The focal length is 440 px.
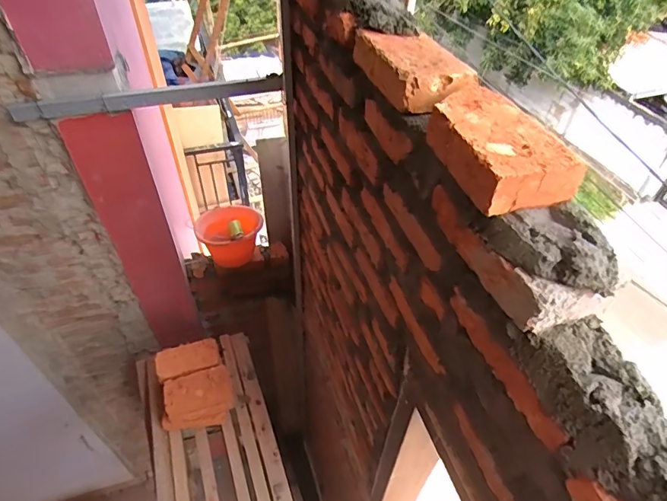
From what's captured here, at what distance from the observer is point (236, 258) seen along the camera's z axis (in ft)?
6.087

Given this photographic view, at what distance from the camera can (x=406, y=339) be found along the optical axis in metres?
0.733

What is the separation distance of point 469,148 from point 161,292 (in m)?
1.767

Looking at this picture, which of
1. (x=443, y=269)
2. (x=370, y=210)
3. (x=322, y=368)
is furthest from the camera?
(x=322, y=368)

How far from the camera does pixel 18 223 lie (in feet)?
4.663

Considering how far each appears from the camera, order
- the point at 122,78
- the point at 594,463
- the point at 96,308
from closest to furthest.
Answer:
the point at 594,463
the point at 122,78
the point at 96,308

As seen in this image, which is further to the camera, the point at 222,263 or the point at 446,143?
the point at 222,263

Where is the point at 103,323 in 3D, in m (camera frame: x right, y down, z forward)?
(-0.990, 0.316, 1.886)

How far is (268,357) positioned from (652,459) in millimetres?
2209

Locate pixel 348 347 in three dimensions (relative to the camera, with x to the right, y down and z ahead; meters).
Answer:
(0.041, 0.261, 1.178)

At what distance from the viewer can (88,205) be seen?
1444 millimetres

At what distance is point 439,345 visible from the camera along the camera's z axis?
0.601 metres

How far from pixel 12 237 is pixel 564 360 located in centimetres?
165.1

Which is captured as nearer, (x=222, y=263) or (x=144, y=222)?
(x=144, y=222)

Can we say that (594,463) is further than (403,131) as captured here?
No

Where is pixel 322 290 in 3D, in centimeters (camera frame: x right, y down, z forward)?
(-3.3, 12.4, 136.3)

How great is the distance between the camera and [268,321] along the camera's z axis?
2.263 metres

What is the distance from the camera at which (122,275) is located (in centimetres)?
170.3

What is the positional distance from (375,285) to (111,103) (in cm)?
90.0

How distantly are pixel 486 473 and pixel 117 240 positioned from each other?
1.484 meters

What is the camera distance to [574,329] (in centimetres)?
42.6

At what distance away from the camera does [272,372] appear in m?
2.473

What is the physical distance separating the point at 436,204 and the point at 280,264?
1465 millimetres
